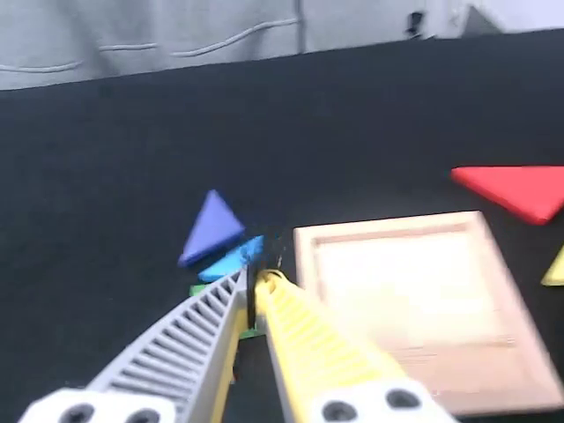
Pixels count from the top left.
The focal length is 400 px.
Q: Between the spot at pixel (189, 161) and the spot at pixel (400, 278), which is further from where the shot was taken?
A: the spot at pixel (189, 161)
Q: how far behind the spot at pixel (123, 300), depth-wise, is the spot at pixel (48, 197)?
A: 7.8 centimeters
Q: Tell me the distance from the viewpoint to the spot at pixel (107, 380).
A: 7.9 centimeters
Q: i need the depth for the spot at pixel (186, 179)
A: 32.3 centimeters
